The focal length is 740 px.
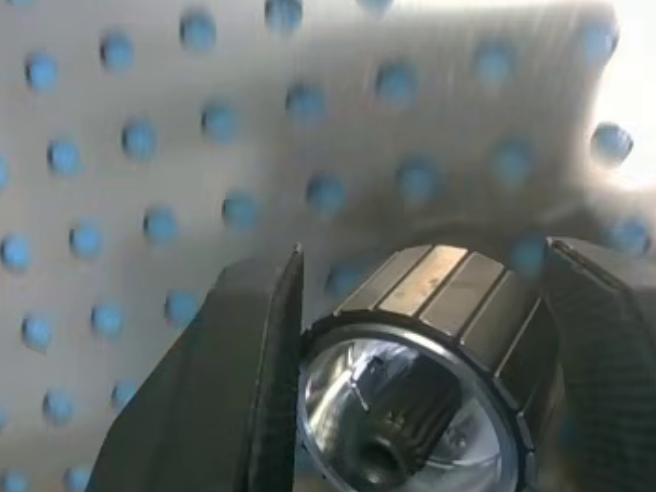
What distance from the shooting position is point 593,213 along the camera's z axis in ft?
0.375

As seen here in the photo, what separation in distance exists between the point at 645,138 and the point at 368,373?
2.20 inches

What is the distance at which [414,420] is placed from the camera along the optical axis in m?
0.104

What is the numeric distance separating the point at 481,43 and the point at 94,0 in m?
0.069

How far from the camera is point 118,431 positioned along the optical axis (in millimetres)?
72

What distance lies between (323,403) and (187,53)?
64 mm

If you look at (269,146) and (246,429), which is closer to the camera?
(246,429)

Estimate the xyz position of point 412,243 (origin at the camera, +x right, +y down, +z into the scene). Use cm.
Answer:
(1.4, 0.0, 12.2)

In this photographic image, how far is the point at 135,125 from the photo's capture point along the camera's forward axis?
0.434 feet

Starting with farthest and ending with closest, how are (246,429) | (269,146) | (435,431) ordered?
(269,146), (435,431), (246,429)

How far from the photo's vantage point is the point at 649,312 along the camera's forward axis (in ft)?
0.251

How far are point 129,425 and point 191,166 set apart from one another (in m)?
0.068

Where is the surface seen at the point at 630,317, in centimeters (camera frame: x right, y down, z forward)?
(3.2, 0.8, 7.7)

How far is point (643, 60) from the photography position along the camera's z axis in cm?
10.9

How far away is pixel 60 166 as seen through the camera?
13.8 centimetres

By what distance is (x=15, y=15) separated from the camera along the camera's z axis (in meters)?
0.134

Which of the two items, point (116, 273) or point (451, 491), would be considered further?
point (116, 273)

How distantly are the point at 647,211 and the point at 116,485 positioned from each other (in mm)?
87

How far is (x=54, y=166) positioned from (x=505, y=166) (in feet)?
0.272

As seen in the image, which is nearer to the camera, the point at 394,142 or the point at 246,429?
the point at 246,429

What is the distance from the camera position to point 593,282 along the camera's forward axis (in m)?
0.091

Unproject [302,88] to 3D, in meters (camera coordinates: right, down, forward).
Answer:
(-0.004, -0.027, 0.123)

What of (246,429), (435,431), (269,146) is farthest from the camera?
(269,146)
